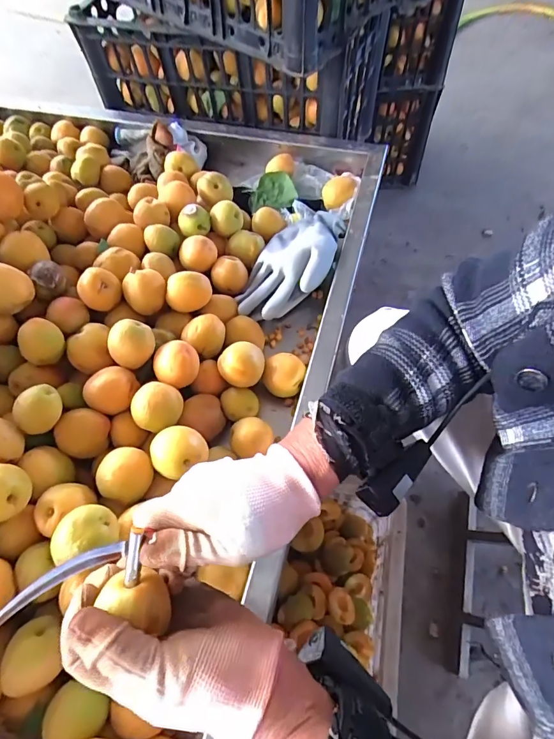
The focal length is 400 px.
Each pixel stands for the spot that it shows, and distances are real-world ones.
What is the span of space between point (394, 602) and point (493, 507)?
256mm

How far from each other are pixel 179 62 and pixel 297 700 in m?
0.842

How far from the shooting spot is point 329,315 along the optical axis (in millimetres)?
487

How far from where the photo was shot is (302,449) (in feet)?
1.015

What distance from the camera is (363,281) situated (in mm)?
1134

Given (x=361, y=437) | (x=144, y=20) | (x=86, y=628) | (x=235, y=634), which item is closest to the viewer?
(x=86, y=628)

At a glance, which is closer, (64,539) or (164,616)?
(164,616)

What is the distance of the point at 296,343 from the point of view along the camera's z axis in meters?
0.538

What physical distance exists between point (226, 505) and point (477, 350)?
0.230 metres

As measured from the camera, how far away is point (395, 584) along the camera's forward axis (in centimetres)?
51.2

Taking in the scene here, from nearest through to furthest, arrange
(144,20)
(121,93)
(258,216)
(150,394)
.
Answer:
(150,394) → (258,216) → (144,20) → (121,93)

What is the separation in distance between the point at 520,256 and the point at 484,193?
124.2 centimetres

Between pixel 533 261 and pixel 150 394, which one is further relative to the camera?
pixel 150 394

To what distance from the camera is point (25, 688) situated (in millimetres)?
312

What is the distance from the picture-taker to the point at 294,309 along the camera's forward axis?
56.0 cm

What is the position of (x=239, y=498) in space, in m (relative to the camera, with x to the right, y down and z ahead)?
(-0.026, 0.089, 0.277)

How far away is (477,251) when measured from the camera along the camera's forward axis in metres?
1.227

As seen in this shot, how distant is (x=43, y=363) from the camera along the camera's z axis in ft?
1.438

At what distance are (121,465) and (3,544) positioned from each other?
114 millimetres

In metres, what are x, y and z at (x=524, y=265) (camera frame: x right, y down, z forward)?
(0.167, -0.070, 0.274)

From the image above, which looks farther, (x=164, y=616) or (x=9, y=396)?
(x=9, y=396)

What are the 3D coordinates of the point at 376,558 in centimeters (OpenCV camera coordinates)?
(15.1, 28.6, 61.1)

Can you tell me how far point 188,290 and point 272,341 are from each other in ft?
0.427
